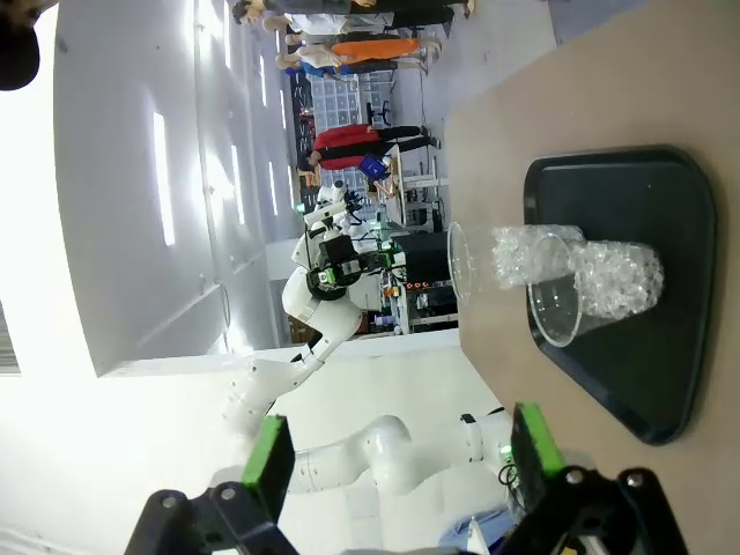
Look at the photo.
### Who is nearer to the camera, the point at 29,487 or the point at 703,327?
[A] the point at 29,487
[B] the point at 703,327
B

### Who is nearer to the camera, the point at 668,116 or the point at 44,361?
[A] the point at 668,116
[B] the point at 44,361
A

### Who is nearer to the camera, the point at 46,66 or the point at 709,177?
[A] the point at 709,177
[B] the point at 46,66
A

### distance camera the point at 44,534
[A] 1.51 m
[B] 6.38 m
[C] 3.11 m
A

